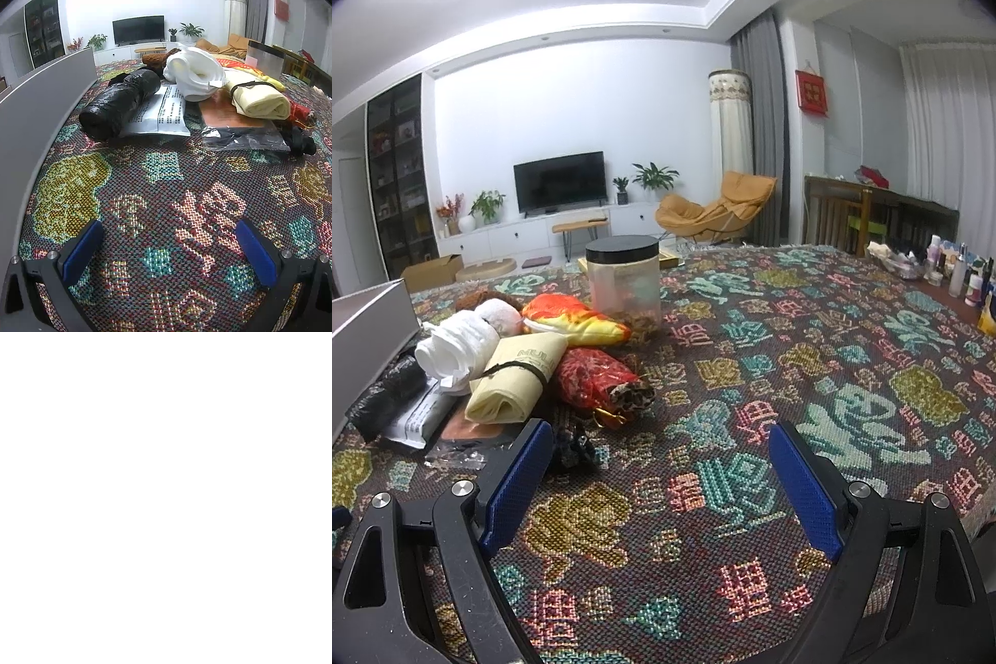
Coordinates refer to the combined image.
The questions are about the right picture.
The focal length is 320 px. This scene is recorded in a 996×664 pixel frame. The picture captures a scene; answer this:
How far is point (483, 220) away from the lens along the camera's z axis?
2700 millimetres

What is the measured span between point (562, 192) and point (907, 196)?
3066mm

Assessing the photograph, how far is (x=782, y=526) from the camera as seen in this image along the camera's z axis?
0.174 meters

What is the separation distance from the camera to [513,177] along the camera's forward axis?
260.9 centimetres

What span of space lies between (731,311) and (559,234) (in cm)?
274.3

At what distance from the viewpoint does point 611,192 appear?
113.98 inches

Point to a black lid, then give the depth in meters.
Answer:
(623, 249), 0.333 meters

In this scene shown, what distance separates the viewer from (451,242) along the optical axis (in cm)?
262.4

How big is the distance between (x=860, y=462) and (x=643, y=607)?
0.654ft

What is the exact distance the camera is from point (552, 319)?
326mm

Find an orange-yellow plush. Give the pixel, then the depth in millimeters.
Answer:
(571, 320), 325 millimeters

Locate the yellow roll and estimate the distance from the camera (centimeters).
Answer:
(514, 384), 22.2 centimeters

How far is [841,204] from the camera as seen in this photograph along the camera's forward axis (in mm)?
2076

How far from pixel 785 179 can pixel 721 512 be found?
2.910 meters

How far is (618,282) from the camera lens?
0.349 metres

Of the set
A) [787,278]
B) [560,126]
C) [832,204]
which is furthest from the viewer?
[560,126]

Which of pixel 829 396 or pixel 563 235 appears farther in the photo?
pixel 563 235

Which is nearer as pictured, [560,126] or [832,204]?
[832,204]

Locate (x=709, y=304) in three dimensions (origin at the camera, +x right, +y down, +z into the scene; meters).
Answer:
(0.071, -0.043, 0.487)

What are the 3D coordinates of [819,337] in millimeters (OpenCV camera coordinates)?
(209, 6, 388)
